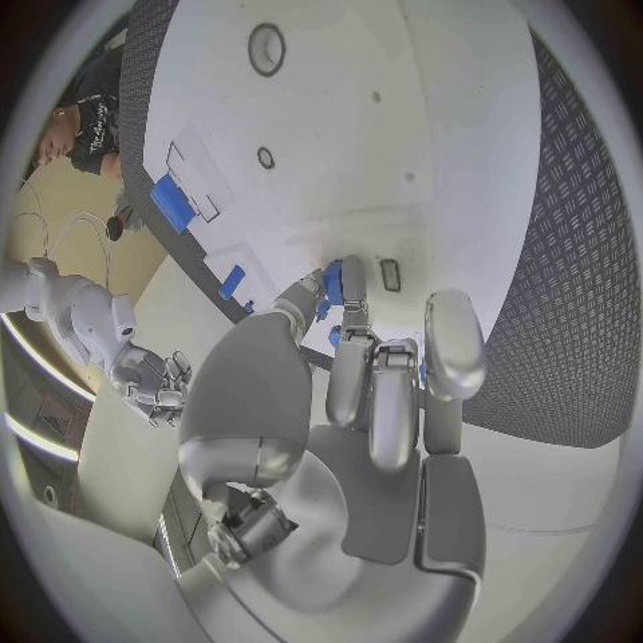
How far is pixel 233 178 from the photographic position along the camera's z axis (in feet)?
0.400

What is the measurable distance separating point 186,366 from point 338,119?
0.938 feet

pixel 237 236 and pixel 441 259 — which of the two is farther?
pixel 237 236

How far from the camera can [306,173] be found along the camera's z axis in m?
0.089

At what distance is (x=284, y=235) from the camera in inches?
5.74

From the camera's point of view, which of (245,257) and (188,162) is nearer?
(188,162)

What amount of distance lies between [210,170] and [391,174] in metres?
0.144

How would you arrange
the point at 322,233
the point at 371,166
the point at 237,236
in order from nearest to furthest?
the point at 371,166 → the point at 322,233 → the point at 237,236

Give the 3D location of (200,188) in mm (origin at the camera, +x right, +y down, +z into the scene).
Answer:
(-109, -95, 121)

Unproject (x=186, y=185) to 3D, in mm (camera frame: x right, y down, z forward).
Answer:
(-133, -106, 127)

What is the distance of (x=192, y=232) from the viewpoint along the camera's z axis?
23.7 cm

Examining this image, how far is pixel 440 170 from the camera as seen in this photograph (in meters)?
0.061

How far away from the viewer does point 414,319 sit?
0.466ft

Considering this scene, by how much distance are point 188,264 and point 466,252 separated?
56.1cm

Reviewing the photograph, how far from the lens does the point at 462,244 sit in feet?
0.257

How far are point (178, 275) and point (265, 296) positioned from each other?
126.8 centimetres

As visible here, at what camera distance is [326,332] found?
257 millimetres

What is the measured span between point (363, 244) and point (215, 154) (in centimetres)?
13.5

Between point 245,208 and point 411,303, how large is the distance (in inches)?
6.07

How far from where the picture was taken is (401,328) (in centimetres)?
16.0

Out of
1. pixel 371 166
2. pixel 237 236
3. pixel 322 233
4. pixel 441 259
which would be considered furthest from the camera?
pixel 237 236

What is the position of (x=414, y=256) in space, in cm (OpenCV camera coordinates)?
(5.3, -3.1, 9.5)
